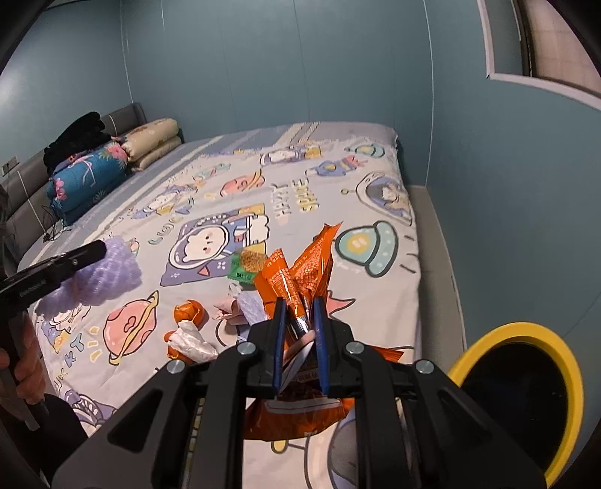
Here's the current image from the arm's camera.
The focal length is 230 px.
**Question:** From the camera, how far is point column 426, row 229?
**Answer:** around 116.8 cm

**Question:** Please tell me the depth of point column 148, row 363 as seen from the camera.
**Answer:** around 28.1 cm

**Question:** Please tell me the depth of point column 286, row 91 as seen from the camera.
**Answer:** around 136.8 cm

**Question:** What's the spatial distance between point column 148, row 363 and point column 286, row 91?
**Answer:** around 167.6 cm

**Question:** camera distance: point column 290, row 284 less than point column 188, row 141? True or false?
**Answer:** true

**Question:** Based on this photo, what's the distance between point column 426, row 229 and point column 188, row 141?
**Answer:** around 206.1 cm

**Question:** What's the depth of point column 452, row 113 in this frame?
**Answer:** around 84.9 cm

